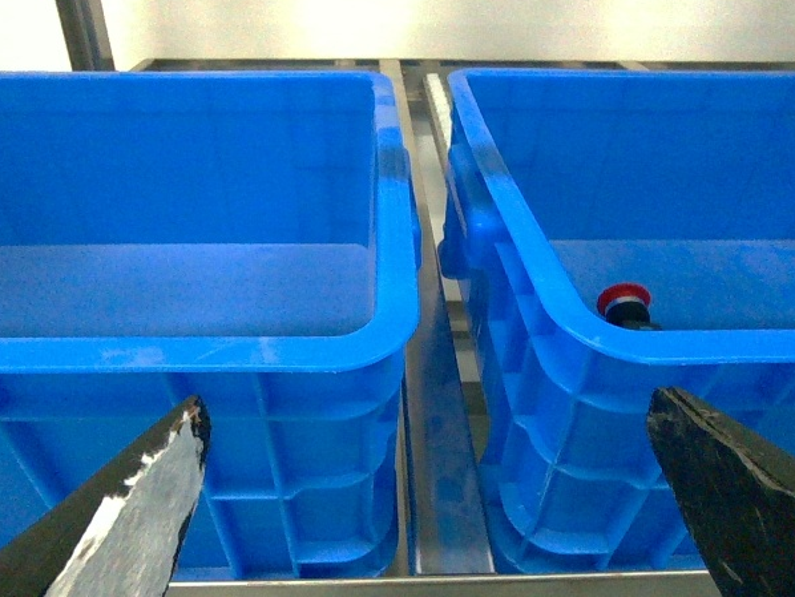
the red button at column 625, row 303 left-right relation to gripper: right
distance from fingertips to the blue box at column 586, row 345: 8.7 cm
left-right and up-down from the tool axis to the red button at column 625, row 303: right: 16.7 cm, down: 13.9 cm
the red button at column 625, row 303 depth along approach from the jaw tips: 26.3 cm
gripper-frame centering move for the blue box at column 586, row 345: right: 5.3 cm, down: 2.9 cm
